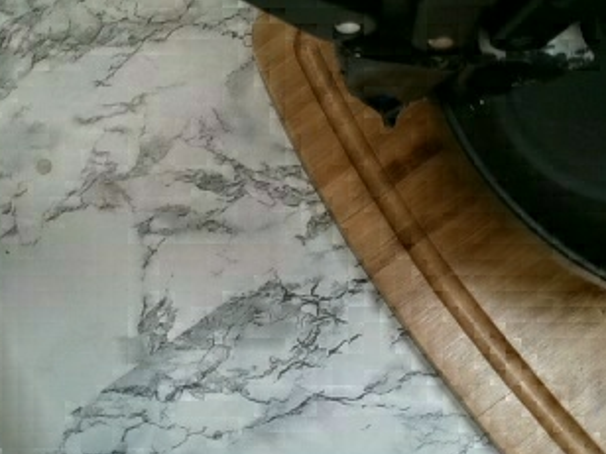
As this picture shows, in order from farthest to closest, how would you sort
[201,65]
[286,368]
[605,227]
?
[201,65] > [286,368] > [605,227]

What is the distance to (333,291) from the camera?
0.234 meters

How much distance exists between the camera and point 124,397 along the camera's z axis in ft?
0.769

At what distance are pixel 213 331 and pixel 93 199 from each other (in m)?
0.073

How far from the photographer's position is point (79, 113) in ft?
0.829

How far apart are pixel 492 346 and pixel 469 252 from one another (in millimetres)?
33

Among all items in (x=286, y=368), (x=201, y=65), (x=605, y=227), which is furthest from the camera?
(x=201, y=65)

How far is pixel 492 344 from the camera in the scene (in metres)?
0.211

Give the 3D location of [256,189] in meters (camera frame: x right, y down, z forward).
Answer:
(-0.018, -0.015, 0.242)

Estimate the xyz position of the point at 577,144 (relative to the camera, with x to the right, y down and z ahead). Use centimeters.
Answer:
(9.9, -3.0, 21.9)

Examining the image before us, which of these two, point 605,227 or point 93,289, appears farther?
point 93,289

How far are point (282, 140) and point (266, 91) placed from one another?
0.076 ft

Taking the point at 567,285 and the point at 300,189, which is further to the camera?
the point at 300,189

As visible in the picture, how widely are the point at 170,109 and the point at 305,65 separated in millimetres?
61

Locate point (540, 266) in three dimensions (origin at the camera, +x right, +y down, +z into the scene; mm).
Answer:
(83, 14, 213)

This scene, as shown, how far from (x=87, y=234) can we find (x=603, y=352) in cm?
19.7

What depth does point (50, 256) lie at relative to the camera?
24.5 centimetres

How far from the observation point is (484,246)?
8.49 inches

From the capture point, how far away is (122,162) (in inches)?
9.77

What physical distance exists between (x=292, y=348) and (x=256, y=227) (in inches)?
1.94

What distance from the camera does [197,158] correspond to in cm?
24.6

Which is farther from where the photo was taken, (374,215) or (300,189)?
(300,189)

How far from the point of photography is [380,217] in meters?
0.219
